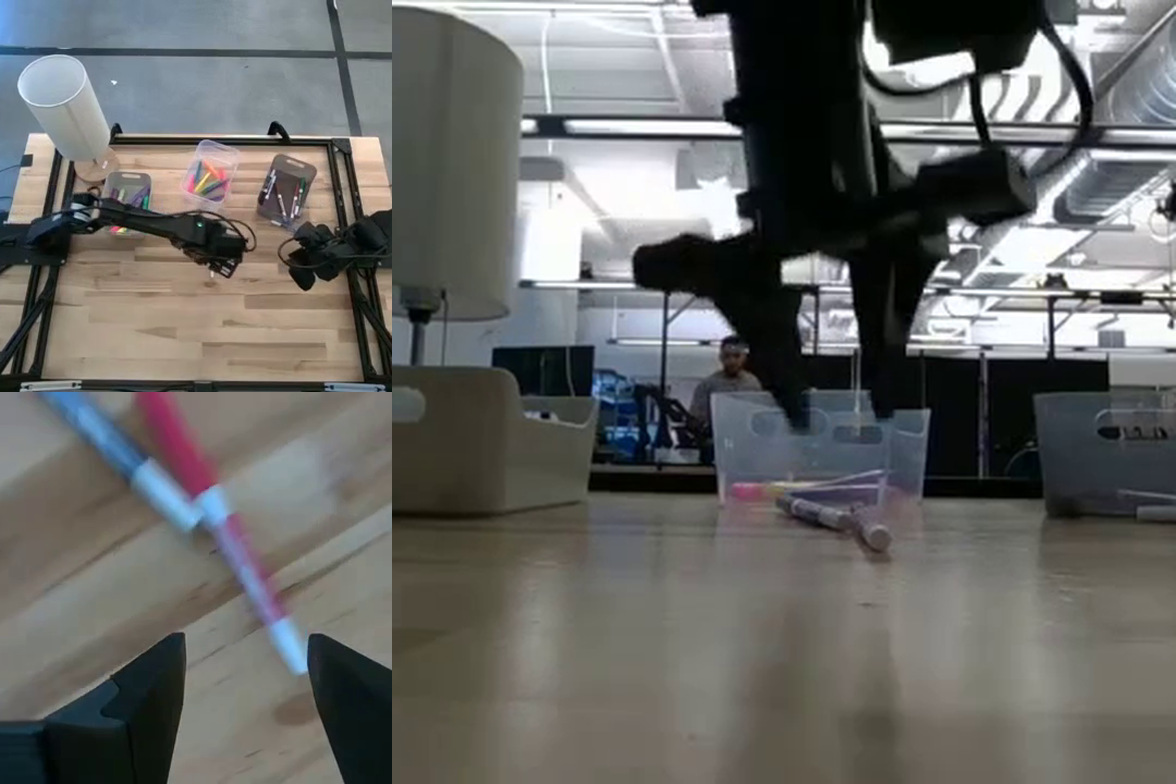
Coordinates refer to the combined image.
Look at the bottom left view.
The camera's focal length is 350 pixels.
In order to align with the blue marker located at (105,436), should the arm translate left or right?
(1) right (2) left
2
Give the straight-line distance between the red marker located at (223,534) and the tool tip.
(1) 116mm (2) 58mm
2
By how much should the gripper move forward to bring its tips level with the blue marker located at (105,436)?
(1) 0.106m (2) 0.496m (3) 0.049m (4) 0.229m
3
